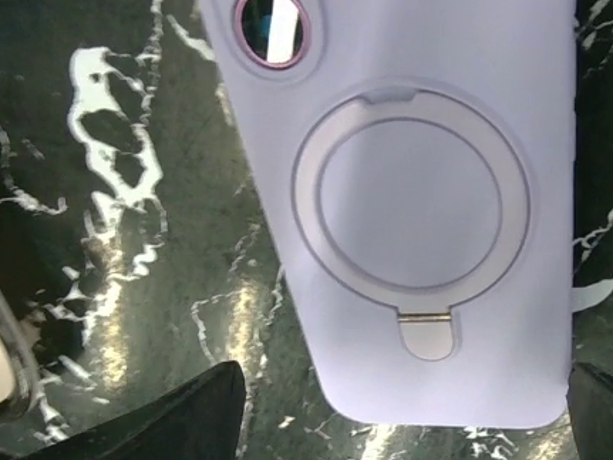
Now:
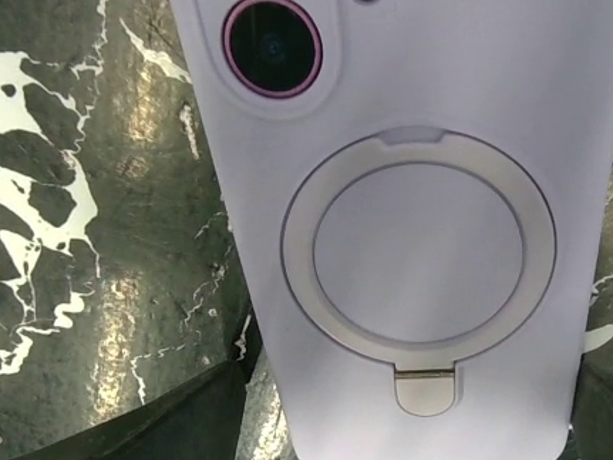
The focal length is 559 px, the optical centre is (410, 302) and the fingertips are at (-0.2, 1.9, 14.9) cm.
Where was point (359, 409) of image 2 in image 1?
[371, 351]
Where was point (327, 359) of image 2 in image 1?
[341, 303]
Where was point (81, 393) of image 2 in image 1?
[156, 334]
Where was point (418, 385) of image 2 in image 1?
[420, 328]
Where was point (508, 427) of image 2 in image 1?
[508, 377]
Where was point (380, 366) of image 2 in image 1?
[385, 310]
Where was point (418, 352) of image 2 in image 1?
[417, 296]
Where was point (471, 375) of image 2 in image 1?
[466, 320]
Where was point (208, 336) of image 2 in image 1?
[250, 285]
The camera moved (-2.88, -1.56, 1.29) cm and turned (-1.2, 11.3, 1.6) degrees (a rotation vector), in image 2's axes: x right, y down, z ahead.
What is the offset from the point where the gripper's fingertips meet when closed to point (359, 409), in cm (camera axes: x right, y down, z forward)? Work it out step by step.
Same point in image 1: (371, 351)
Lens distortion: small
With the camera's turn undone = (371, 351) rotated by (1.2, -11.3, -1.6) degrees = (259, 343)
Parallax in x = 259 − 359 = -100 px
Pixels from centre = 259 − 410 = -151 px
Depth = (focal length × move right − pixels from centre × move ahead) / parallax = (559 × (-2.88) − (-151) × 1.29) / (-100) = (-1609.92 − (-194.79)) / (-100) = -1415.13 / (-100) = 14.2 cm
Right of the camera = (x − centre x) × depth / focal length = (359 − 410) × 14.2 / 559 = -1.3 cm
Down from the camera = (y − centre y) × depth / focal length = (409 − 302) × 14.2 / 559 = 2.7 cm
From the fingertips = (right, down, depth) − fingertips = (-1.3, 2.7, 14.2) − (-0.2, 1.9, 14.9) = (-1.1, 0.8, -0.7) cm
Between the fingers? yes
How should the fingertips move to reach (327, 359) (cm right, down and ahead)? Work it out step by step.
Same point in image 1: (341, 303)
Lens distortion: small
With the camera's turn undone = (341, 303) rotated by (1.2, -11.3, -1.6) degrees = (225, 295)
Parallax in x = 225 − 327 = -102 px
Pixels from centre = 225 − 410 = -185 px
Depth = (focal length × move right − pixels from centre × move ahead) / parallax = (559 × (-2.88) − (-185) × 1.29) / (-102) = (-1609.92 − (-238.65)) / (-102) = -1371.27 / (-102) = 13.4 cm
Right of the camera = (x − centre x) × depth / focal length = (327 − 410) × 13.4 / 559 = -2.0 cm
Down from the camera = (y − centre y) × depth / focal length = (359 − 302) × 13.4 / 559 = 1.4 cm
From the fingertips = (right, down, depth) − fingertips = (-2.0, 1.4, 13.4) − (-0.2, 1.9, 14.9) = (-1.8, -0.5, -1.5) cm
Between the fingers? maybe
